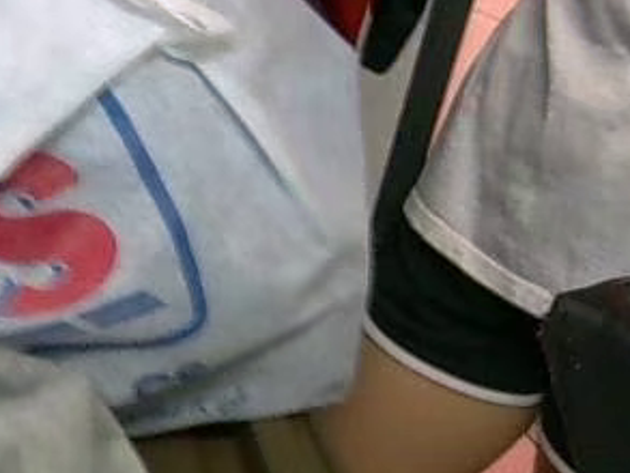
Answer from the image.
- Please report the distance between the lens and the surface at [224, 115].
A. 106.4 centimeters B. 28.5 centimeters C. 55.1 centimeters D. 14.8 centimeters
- B
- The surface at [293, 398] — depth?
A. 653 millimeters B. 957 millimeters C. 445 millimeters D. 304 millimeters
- D
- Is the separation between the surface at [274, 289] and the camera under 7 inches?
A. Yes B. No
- B
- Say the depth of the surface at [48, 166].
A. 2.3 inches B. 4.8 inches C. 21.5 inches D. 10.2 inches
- D
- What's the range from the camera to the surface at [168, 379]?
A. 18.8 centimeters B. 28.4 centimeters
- B
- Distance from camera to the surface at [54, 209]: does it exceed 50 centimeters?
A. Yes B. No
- B
